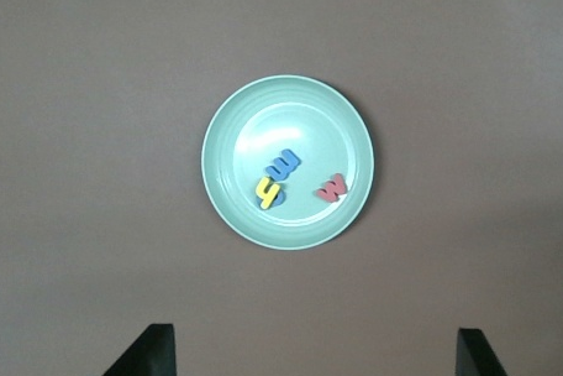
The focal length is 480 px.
Let's figure out how wide the green plate near (230,121) is. Answer in centimetres. Just the number.
=> 20.0
how far away is the green plate near (230,121) from the camera in this shot
Answer in centimetres. Just the number.
=> 56.0
